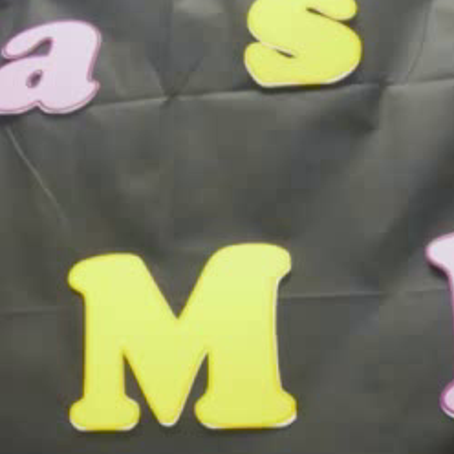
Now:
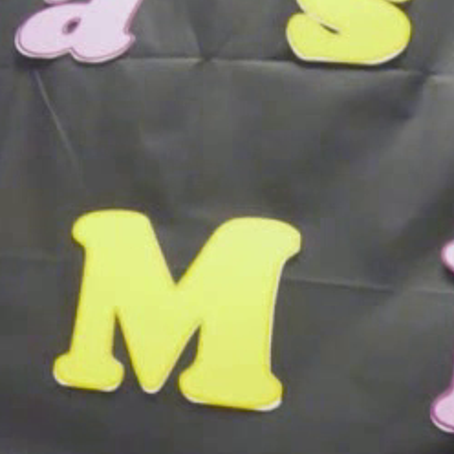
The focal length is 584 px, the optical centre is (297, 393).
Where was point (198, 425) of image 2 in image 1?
[220, 450]
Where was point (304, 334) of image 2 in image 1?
[308, 347]
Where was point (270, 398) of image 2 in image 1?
[285, 413]
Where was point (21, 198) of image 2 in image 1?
[11, 254]
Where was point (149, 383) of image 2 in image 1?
[166, 416]
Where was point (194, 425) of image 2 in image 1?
[217, 450]
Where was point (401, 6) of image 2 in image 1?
[348, 23]
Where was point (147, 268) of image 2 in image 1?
[147, 305]
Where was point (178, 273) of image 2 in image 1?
[178, 306]
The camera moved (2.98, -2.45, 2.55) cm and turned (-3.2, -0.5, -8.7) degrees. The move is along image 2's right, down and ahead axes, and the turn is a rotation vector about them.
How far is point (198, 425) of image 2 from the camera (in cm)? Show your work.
Same point in image 1: (220, 450)
Lens distortion: too large to triangulate
Depth ≈ 84.1 cm
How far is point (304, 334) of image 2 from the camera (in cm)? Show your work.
Same point in image 1: (308, 347)
Lens distortion: too large to triangulate
Depth ≈ 81.1 cm
